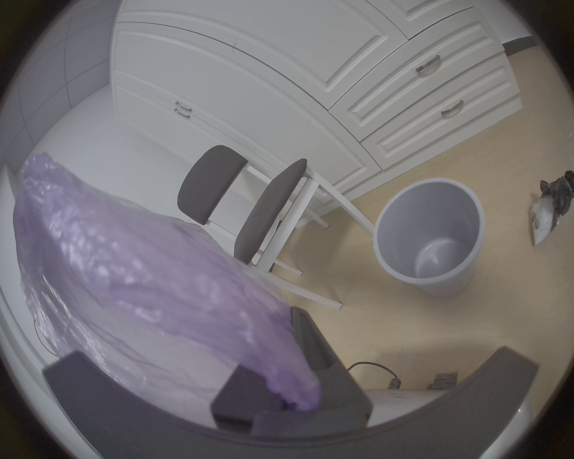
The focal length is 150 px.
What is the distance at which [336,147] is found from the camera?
613 mm

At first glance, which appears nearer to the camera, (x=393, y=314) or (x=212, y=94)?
(x=393, y=314)

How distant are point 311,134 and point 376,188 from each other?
431 millimetres

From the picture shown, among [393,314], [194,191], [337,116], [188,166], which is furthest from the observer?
[188,166]

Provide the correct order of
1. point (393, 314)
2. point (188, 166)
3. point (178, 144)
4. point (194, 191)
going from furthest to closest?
point (188, 166)
point (178, 144)
point (194, 191)
point (393, 314)

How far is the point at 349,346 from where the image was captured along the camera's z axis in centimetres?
43.3

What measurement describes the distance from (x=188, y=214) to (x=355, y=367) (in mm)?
896

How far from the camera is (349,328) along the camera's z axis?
1.557ft

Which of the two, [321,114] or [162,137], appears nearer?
[321,114]

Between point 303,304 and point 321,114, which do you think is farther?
point 303,304

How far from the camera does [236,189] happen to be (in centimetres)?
104.0

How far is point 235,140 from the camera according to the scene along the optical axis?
2.329 feet

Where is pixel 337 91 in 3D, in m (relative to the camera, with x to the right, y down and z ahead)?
(0.177, -0.488, 0.420)

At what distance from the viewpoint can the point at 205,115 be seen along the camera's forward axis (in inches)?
23.90

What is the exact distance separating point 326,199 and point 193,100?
0.899 m

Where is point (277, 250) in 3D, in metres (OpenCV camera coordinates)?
(-0.027, 0.059, 0.439)

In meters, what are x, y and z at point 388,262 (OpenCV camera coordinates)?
(0.213, 0.068, 0.287)

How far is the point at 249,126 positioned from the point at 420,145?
750 mm

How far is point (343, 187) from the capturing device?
78.6 cm

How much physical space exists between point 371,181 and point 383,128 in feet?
0.906

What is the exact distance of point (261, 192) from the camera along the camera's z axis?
989mm

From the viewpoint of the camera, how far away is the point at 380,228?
0.330 m

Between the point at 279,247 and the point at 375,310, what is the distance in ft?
1.263
